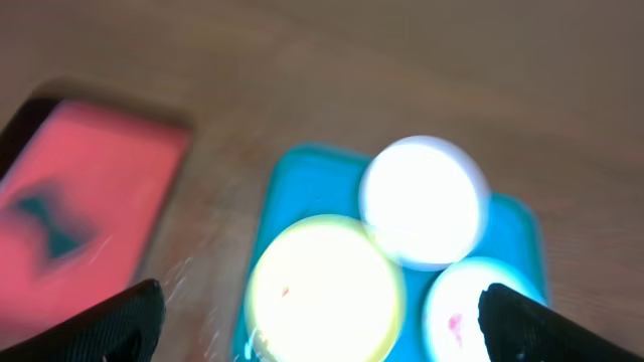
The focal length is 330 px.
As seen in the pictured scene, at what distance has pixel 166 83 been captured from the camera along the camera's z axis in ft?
1.575

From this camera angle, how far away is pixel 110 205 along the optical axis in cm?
38.3

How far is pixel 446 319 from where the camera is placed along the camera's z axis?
42.8cm

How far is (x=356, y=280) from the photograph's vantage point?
42.0 cm

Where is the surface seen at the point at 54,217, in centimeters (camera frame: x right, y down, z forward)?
(-30.2, 4.0, 36.4)

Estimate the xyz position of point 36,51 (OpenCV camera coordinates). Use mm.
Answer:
(-398, -181, 450)

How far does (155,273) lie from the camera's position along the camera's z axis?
370 mm

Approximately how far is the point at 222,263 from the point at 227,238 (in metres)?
0.031

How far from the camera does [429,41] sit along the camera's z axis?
2.102 ft

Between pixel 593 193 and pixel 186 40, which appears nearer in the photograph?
pixel 186 40

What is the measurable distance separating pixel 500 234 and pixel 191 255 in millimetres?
451

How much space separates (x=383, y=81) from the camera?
0.595 m

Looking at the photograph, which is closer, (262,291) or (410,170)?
(262,291)

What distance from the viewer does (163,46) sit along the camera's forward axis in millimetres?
507

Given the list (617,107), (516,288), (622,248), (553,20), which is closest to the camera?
(516,288)

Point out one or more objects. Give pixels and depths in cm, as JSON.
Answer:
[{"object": "smaller red dark-rimmed tray", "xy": [91, 191], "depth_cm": 38.4}]

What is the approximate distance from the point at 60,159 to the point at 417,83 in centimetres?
56.5

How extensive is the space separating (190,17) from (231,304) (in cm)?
46.7
